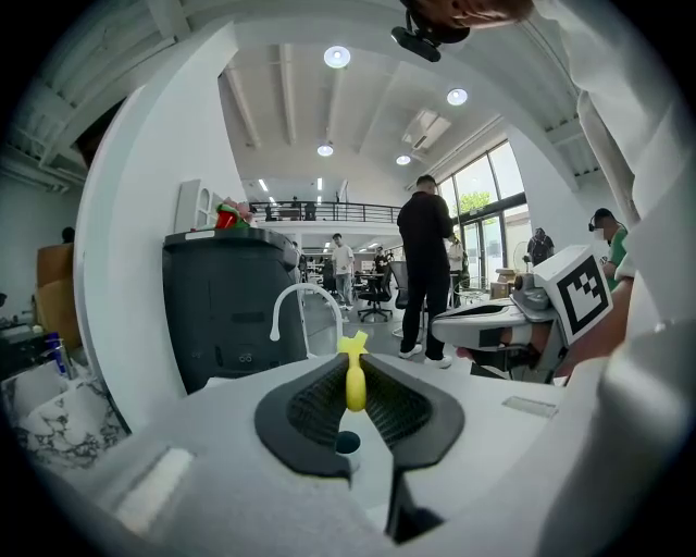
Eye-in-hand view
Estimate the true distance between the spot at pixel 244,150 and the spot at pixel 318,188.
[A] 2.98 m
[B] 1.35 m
A

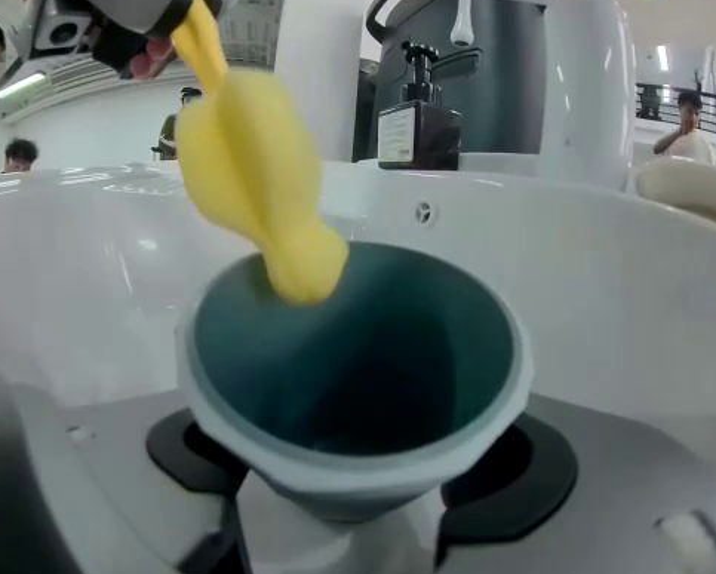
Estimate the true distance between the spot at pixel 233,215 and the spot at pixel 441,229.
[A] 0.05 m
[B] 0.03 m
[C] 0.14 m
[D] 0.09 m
C

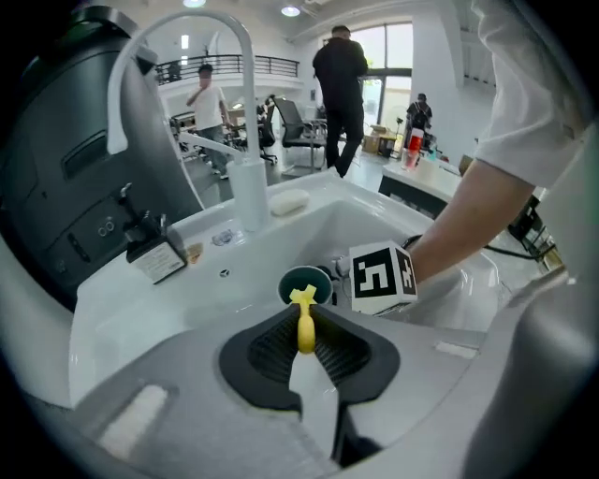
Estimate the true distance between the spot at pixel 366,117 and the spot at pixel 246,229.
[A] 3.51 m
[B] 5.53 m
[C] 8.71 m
B

